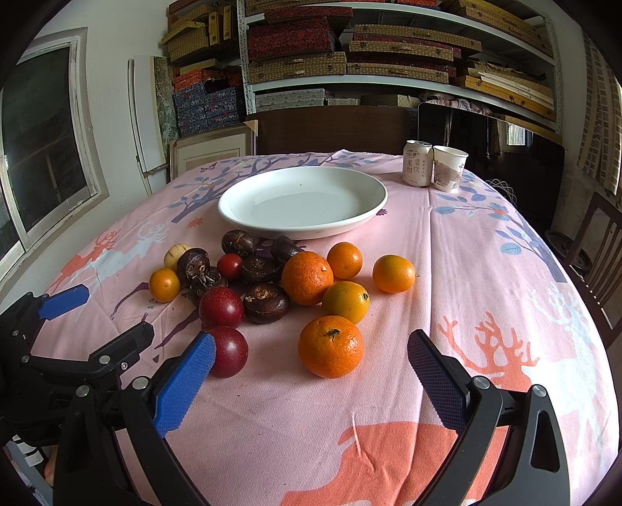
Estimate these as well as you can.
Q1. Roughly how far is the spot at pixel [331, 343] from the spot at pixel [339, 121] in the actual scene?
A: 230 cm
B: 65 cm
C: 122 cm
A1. C

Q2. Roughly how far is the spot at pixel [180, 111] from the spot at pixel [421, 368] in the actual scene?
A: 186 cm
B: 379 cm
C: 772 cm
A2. A

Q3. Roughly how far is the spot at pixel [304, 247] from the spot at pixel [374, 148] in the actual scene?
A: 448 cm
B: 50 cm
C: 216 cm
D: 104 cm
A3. D

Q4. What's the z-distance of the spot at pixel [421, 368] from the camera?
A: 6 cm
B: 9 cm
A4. B

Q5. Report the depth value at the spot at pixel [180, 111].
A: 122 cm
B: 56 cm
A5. A

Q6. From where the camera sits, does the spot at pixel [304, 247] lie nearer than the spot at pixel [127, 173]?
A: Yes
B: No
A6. A

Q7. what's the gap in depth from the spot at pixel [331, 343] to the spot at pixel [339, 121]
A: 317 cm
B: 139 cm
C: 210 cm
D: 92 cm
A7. D

